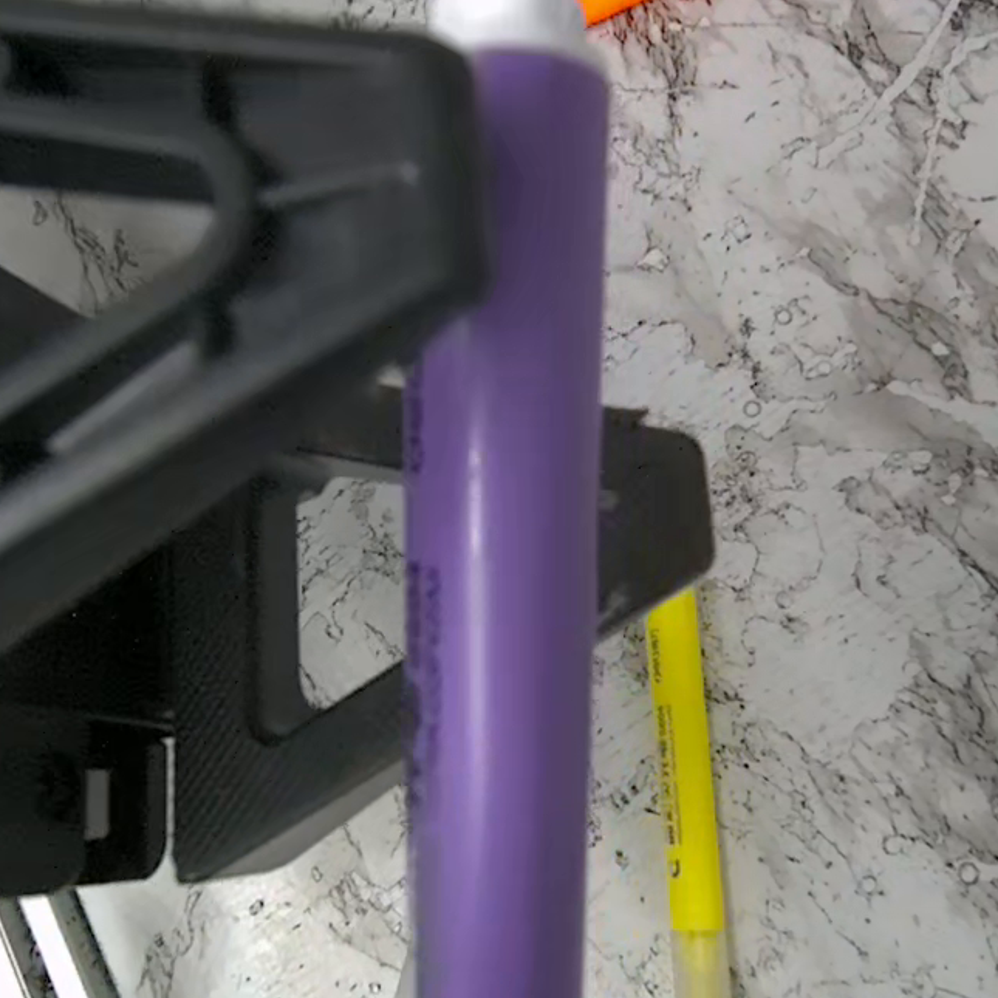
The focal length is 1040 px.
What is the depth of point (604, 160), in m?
0.07
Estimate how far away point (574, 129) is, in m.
0.07
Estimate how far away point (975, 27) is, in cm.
34.1
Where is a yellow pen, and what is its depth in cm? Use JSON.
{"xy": [689, 718], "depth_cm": 29.2}
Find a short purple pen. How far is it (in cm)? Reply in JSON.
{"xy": [503, 403], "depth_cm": 7.1}
